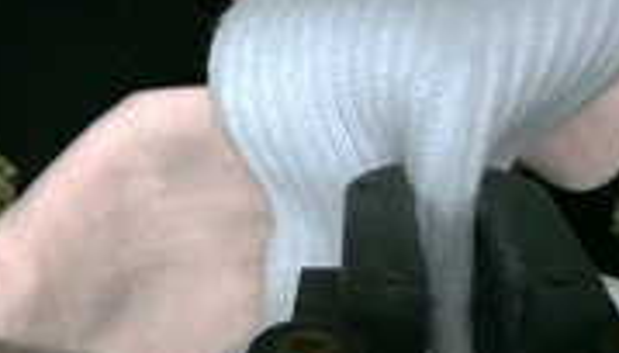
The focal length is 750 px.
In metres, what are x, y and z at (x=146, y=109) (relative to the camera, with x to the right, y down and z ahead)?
(-0.037, -0.015, 0.176)

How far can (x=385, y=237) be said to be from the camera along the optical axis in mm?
86

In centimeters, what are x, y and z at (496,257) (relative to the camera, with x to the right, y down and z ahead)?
(2.2, 0.9, 8.6)

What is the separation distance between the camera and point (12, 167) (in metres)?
0.22

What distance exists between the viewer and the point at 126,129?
17.8 centimetres

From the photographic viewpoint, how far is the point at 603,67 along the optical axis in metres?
0.11

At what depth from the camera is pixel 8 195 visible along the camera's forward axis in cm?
22.1

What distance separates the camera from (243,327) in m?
0.20

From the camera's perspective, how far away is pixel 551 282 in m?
0.08

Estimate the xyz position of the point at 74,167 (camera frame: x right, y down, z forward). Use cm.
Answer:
(-5.4, -0.2, 18.0)

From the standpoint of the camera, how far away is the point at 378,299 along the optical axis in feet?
0.25

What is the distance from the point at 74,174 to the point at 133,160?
0.046ft

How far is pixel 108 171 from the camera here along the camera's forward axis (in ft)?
0.59
